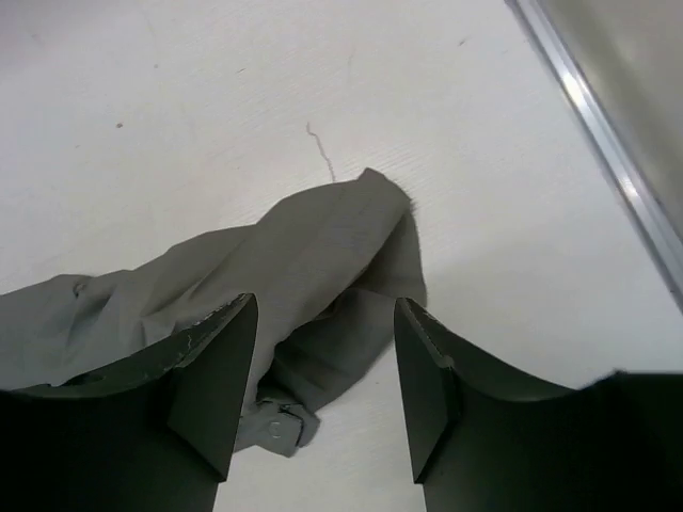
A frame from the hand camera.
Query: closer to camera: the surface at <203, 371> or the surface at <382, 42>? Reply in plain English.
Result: Of the surface at <203, 371> and the surface at <382, 42>, the camera is closer to the surface at <203, 371>.
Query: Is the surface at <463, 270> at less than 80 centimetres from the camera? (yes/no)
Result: yes
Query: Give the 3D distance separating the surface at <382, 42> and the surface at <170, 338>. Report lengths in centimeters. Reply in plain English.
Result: The straight-line distance between the surface at <382, 42> and the surface at <170, 338> is 37.2 centimetres.
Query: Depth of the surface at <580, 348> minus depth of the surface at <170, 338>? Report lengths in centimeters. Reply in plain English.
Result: From the viewpoint, the surface at <580, 348> is farther than the surface at <170, 338> by approximately 23.6 centimetres.
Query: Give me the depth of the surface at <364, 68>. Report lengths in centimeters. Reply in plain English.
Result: From where the picture was taken, the surface at <364, 68> is about 38.9 centimetres away.
